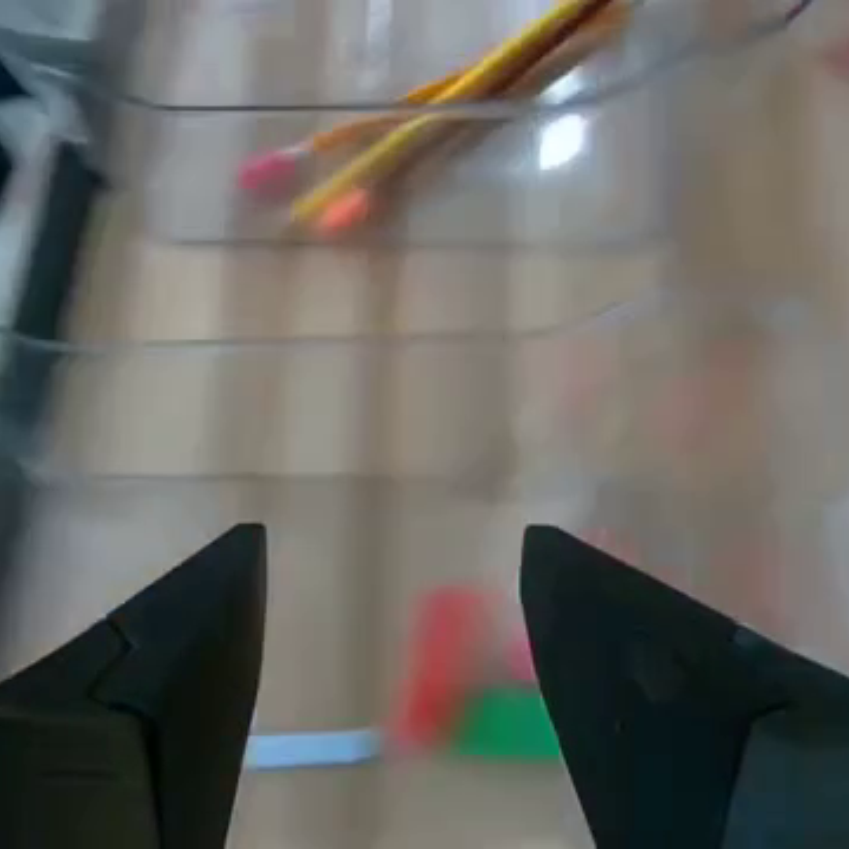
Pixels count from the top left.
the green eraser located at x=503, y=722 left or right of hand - right
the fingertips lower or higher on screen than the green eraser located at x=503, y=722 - higher
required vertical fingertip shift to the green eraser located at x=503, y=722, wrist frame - down by 107 millimetres
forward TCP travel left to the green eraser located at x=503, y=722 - 91 millimetres
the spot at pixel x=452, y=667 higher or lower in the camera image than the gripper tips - lower
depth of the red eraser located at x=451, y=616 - 248 millimetres
